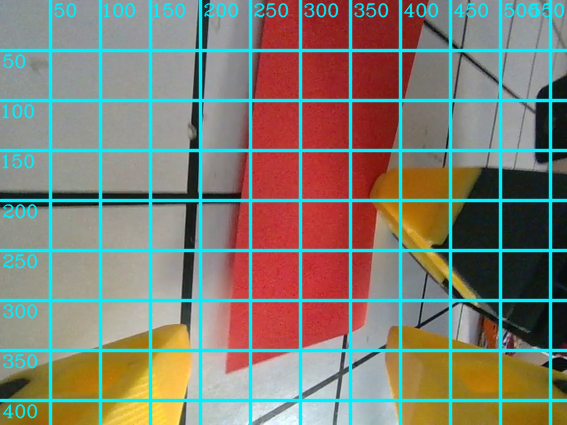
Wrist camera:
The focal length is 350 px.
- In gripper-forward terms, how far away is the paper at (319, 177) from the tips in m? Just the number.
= 0.075
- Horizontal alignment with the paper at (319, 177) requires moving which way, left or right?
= right
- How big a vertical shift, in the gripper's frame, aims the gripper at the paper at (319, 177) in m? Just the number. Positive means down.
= -0.019
